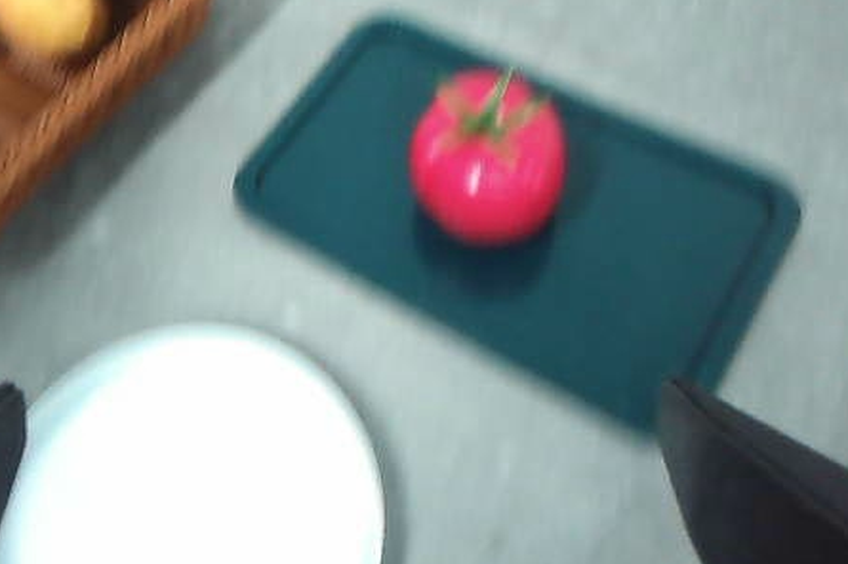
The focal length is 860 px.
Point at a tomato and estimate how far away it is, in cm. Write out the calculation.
Pixel: (486, 157)
Endpoints: (487, 69), (487, 246)
Apparent span = 246 - 69 = 177 px
Actual span ≈ 8.8 cm
Depth = focal length * actual span / apparent span = 860 * 8.8 / 177 = 42.8 cm
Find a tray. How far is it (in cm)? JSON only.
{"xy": [650, 263], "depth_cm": 43.4}
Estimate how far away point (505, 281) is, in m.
0.44
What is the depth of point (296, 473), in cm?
40.3
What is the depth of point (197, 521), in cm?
39.8
